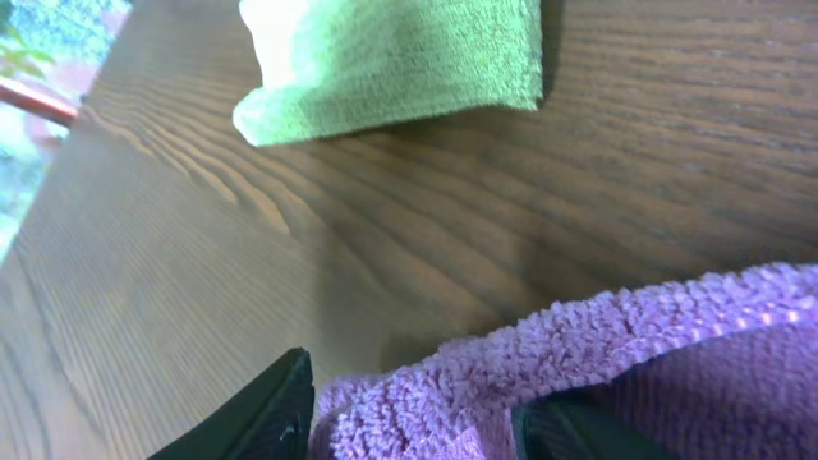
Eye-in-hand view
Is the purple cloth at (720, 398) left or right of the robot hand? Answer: right
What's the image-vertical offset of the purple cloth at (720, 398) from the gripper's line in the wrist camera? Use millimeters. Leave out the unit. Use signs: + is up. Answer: -4
